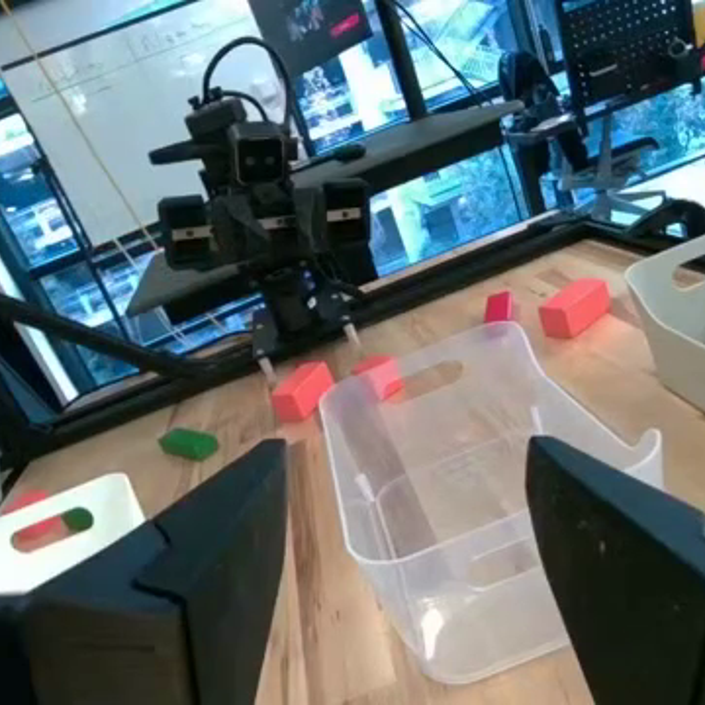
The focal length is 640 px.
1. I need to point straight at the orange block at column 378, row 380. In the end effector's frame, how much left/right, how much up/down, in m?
right 0.006, then down 0.114
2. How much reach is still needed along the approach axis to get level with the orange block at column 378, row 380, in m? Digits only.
0.305
